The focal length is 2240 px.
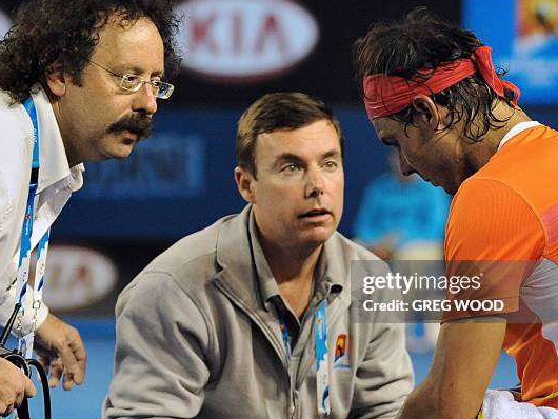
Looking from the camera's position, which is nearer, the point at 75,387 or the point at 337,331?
the point at 337,331

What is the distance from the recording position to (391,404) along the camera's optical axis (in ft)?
22.3

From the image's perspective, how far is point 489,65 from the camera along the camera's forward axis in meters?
5.27

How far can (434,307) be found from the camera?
5744 mm

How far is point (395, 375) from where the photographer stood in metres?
6.91

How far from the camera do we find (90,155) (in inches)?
234

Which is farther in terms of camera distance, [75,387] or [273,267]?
[75,387]

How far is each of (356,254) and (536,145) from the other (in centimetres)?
218

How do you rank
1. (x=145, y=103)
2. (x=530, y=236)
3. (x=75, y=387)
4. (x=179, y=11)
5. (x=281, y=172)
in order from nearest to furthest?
(x=530, y=236)
(x=145, y=103)
(x=281, y=172)
(x=75, y=387)
(x=179, y=11)

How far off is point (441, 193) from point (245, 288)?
8.25 meters

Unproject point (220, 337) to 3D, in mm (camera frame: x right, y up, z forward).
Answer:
(-169, -369, 6481)

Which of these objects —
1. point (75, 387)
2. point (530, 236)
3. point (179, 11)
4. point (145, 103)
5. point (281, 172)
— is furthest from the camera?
point (179, 11)

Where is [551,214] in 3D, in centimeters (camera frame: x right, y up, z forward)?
(57, -1, 469)

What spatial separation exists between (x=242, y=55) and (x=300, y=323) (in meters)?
9.05

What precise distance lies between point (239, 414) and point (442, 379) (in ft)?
6.09

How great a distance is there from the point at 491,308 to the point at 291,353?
6.42 feet

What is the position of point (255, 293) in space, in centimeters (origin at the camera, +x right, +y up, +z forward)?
(-7, -25, 658)

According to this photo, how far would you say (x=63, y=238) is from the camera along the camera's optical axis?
15.6 m

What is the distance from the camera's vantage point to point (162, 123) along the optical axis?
15435mm

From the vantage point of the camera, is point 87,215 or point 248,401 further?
point 87,215

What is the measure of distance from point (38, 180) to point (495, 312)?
4.39 ft

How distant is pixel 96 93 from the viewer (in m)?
5.82

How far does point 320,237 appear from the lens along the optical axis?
22.0 feet
